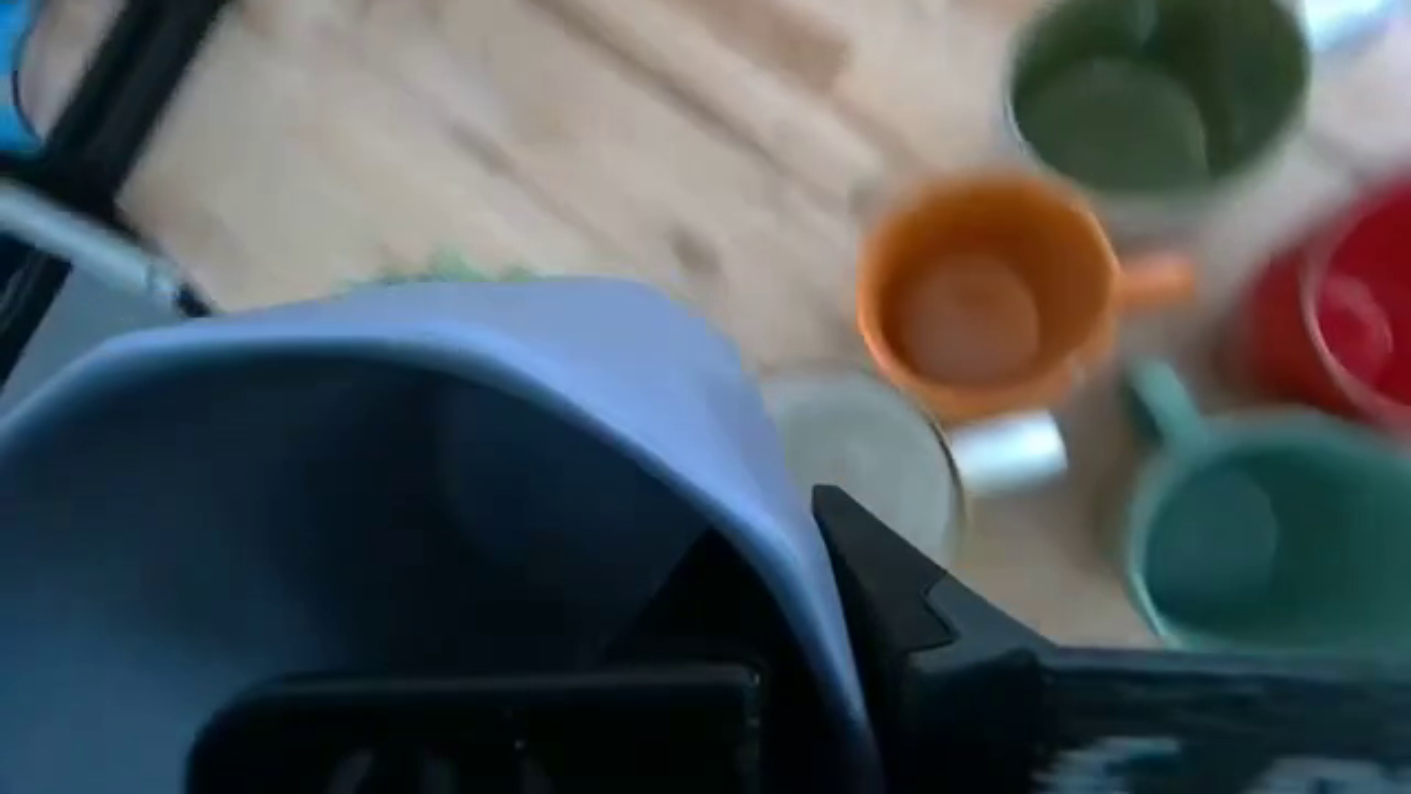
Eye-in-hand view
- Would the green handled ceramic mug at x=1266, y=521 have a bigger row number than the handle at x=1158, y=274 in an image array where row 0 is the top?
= yes
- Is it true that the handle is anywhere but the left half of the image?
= yes
